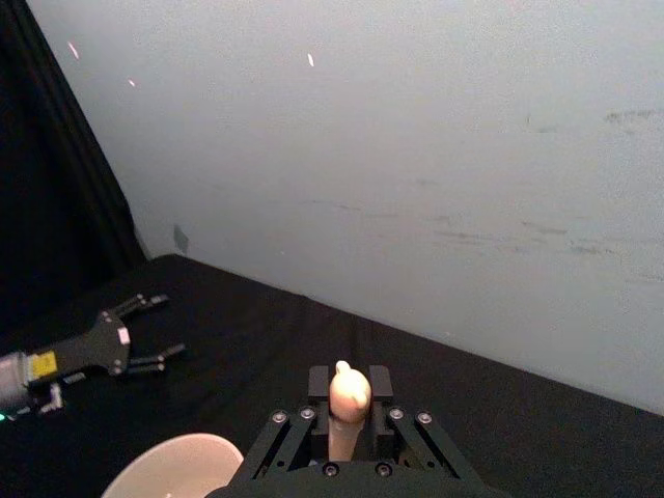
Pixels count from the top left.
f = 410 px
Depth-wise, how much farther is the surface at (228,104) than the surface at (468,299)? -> 10.4 cm
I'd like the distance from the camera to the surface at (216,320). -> 66.9 cm
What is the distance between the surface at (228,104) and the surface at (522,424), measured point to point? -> 54.1 cm
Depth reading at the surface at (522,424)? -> 40.4 cm
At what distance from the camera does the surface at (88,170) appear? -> 91.9 cm
